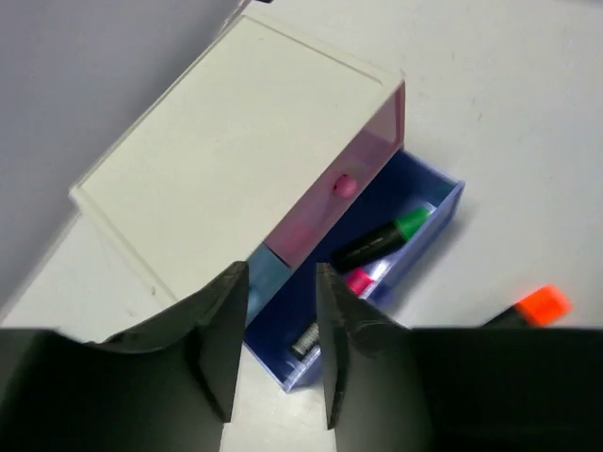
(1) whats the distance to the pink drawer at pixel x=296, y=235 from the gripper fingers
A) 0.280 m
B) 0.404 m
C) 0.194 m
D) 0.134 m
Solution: D
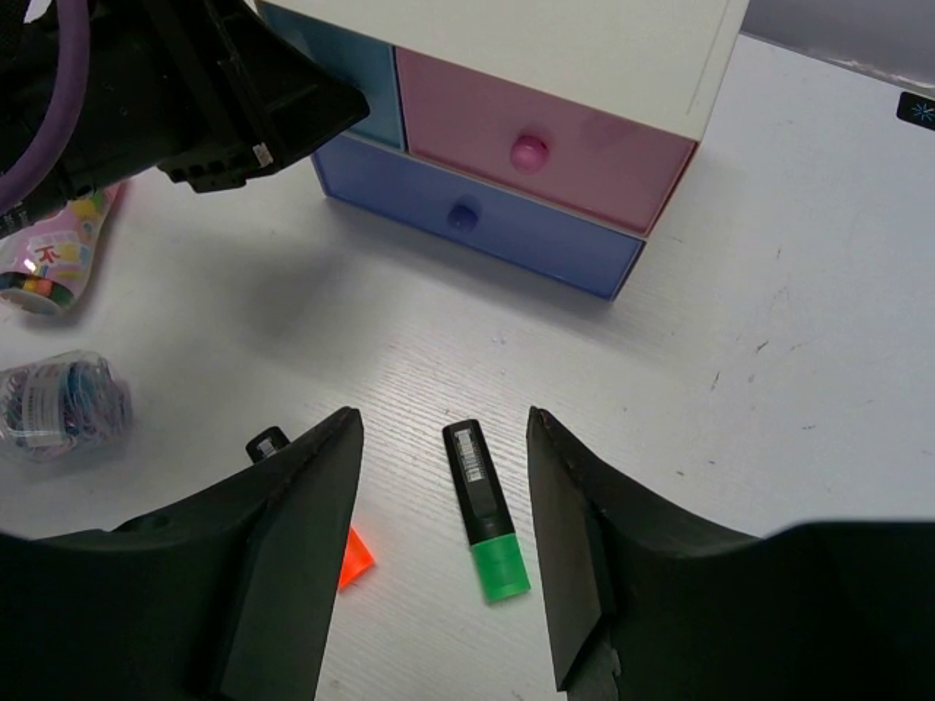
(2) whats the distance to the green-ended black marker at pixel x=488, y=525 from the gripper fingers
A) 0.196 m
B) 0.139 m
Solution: A
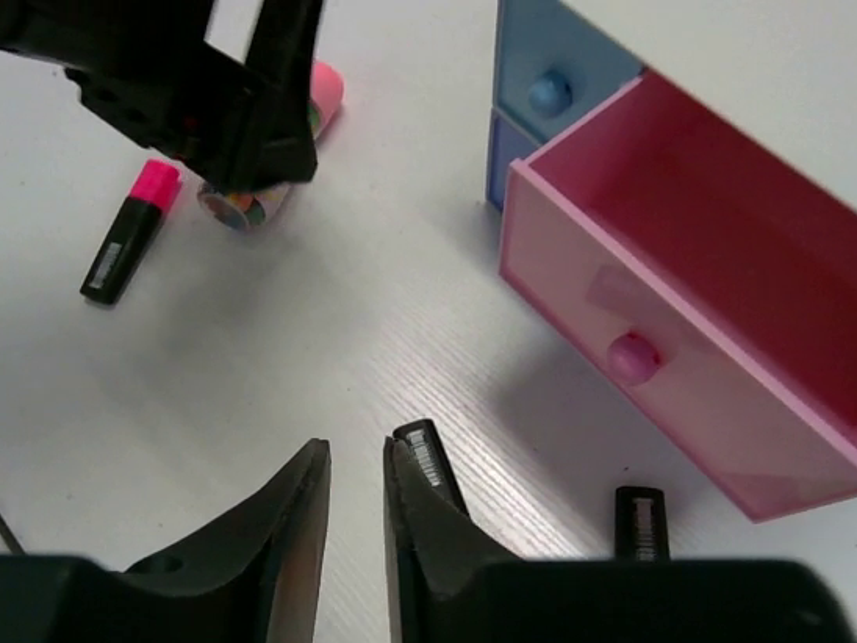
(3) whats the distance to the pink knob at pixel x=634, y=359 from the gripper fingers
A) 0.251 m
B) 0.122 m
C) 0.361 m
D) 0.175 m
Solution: B
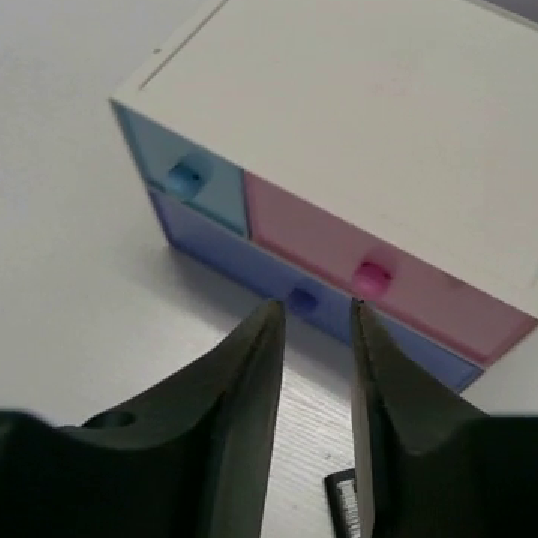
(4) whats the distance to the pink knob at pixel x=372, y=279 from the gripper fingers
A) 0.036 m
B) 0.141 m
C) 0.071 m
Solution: B
